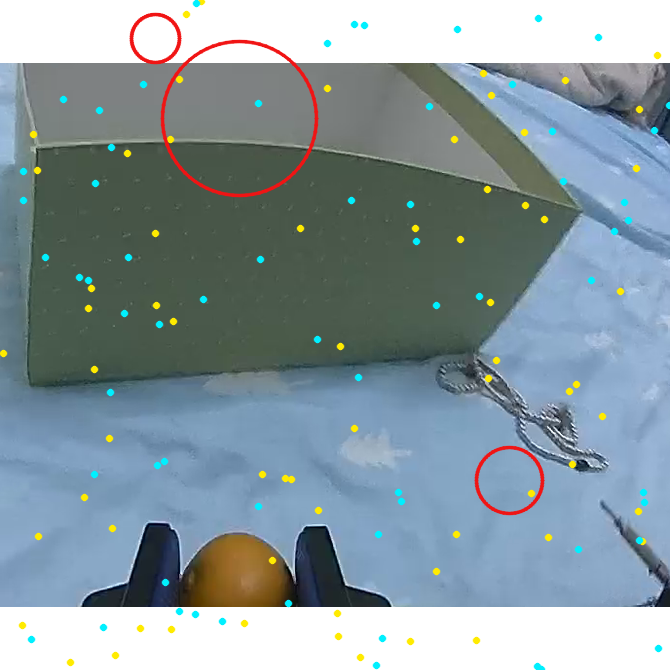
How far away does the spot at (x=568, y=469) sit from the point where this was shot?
29.7 centimeters

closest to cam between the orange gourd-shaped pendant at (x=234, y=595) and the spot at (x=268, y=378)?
the orange gourd-shaped pendant at (x=234, y=595)

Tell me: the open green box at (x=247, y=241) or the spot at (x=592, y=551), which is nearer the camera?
the open green box at (x=247, y=241)

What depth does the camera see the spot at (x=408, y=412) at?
28.0 centimeters

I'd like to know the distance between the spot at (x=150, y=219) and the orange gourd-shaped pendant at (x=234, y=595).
12.5 centimeters

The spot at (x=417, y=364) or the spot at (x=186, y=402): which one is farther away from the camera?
the spot at (x=417, y=364)

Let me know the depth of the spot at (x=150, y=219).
18.3 centimeters

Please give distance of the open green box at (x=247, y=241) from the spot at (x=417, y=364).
13.3 centimeters

